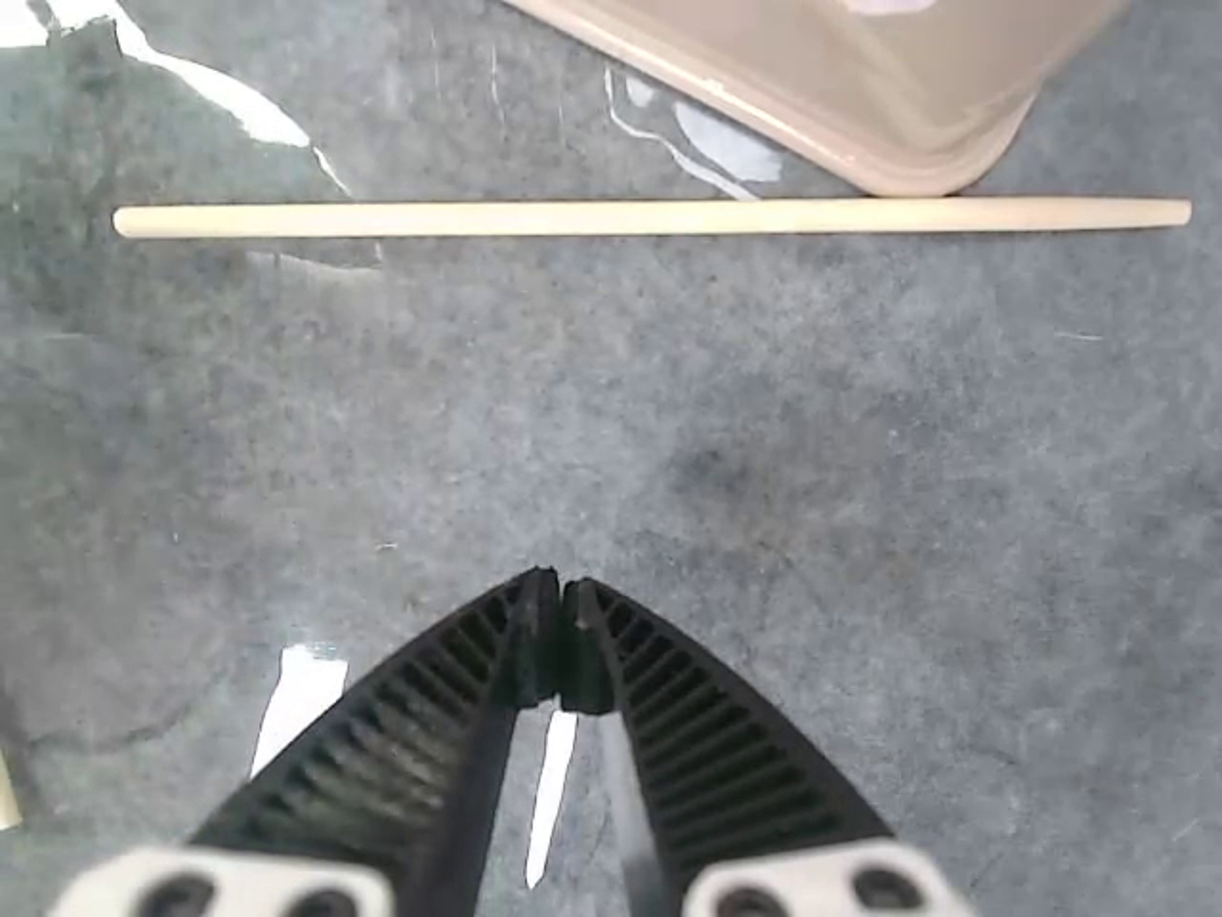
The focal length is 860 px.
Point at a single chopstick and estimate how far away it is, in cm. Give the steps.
Pixel: (650, 218)
Edges: (113, 223), (1190, 213)
Size in pixels = √((1190 - 113)² + (223 - 213)²) = 1077 px
True size ≈ 19.9 cm
Distance from the camera = focal length · true size / size in pixels = 860 · 19.9 / 1077 = 15.9 cm
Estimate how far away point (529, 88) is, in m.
0.163
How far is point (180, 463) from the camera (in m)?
0.170
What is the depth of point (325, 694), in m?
0.168
